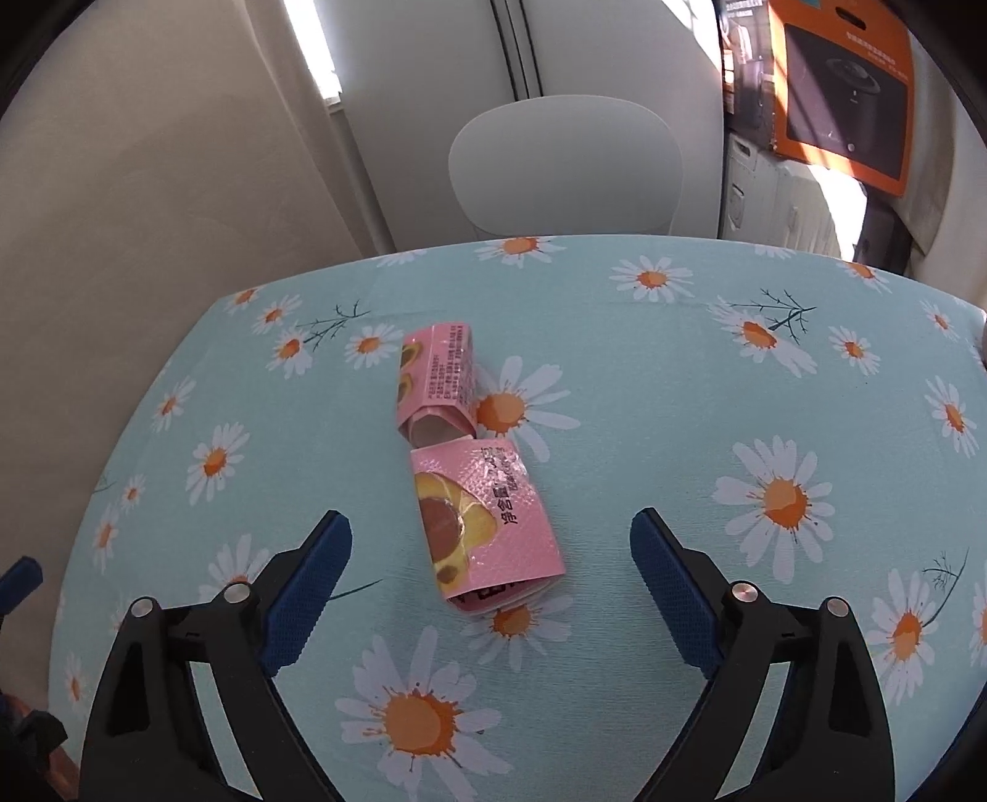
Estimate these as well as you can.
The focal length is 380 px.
width (the pink snack wrapper located at (488, 530)):
4 centimetres
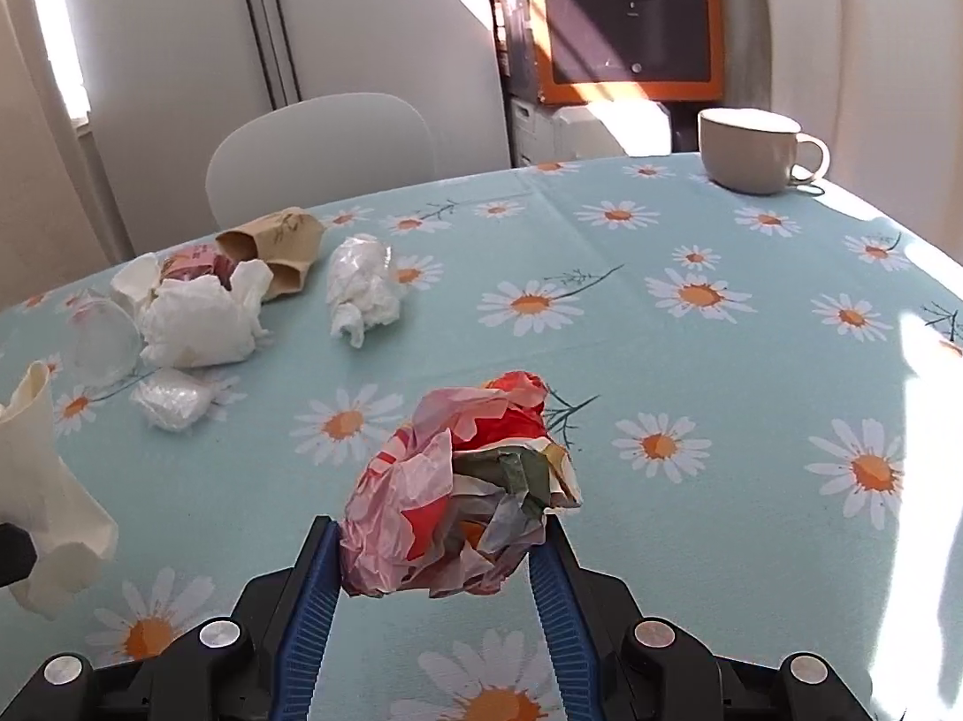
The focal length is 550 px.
width (the red-and-pink wrapper located at (440, 530)):
5 centimetres
